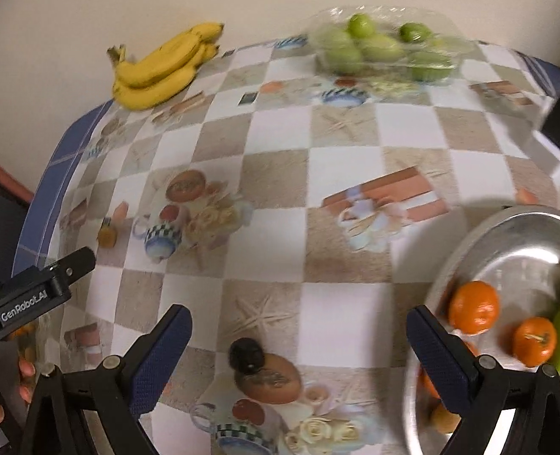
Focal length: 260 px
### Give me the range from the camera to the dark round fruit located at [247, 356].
about 16.1 centimetres

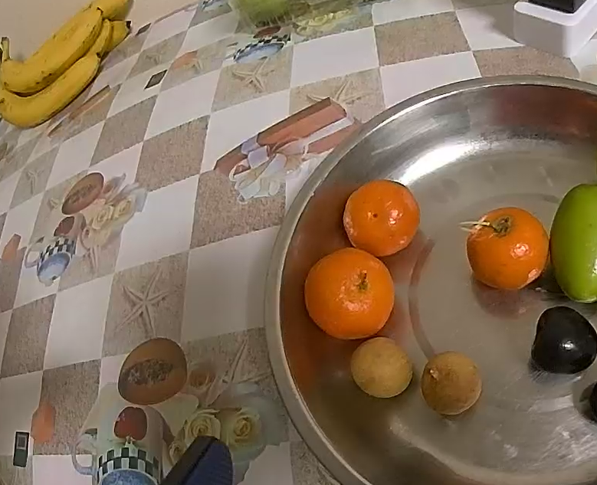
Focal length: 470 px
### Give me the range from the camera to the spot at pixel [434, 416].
about 18.7 centimetres

